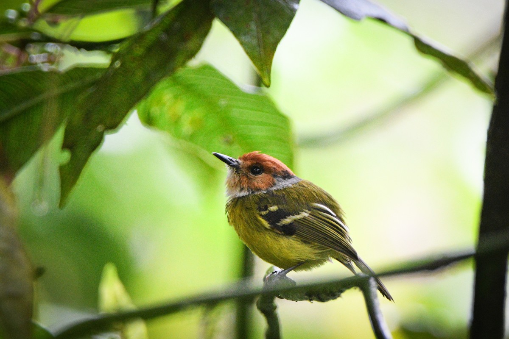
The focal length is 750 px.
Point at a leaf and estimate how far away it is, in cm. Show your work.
Position in the image: (216, 115)
Opposite edges: (149, 94), (292, 138)
Apparent size = √((292 − 149)² + (138 − 94)²) = 150 px
Physical size ≈ 6.2 cm
Depth = focal length × physical size / apparent size = 750 × 6.2 / 150 = 31.0 cm
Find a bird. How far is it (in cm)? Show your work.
Position in the image: (287, 216)
Opposite edges: (212, 152), (392, 298)
Apparent size = √((392 − 212)² + (298 − 152)²) = 232 px
Physical size ≈ 9.8 cm
Depth = focal length × physical size / apparent size = 750 × 9.8 / 232 = 31.7 cm
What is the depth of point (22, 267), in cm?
24.3
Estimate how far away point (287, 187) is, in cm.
32.1
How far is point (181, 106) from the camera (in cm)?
31.6
